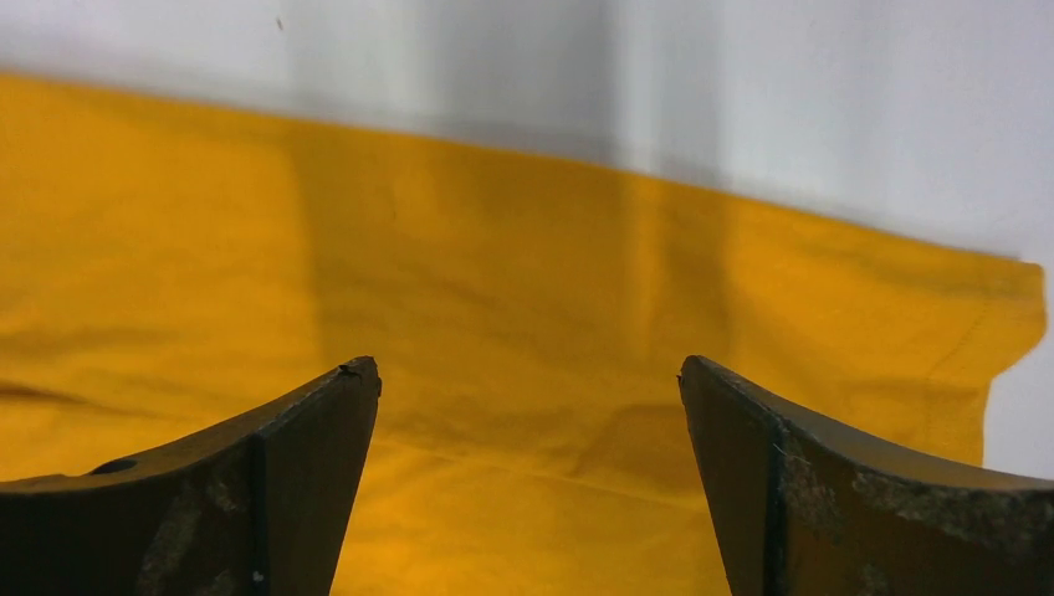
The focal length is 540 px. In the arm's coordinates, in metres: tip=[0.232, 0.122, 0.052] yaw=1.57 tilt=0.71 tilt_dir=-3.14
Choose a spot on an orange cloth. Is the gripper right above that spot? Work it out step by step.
Orange cloth: at (242, 247)
Where the gripper would land: (532, 331)
Error right in the picture: about -0.104 m
Error up in the picture: about 0.032 m
Picture right, in the arm's axes = (cos(yaw), sin(yaw)) = (cos(1.57), sin(1.57)) = (0.001, 1.000)
Picture up, in the arm's axes = (-sin(yaw), cos(yaw)) = (-1.000, 0.001)
Move = error right * picture right + error up * picture up = -0.104 * (0.001, 1.000) + 0.032 * (-1.000, 0.001) = (-0.032, -0.104) m
Goal = tip + move = (0.232, 0.122) + (-0.032, -0.104) = (0.200, 0.018) m
Length of the move = sqrt((-0.032)^2 + (-0.104)^2) = 0.109 m
Lined up (within 0.02 m)? 0.109 >= 0.02, so no
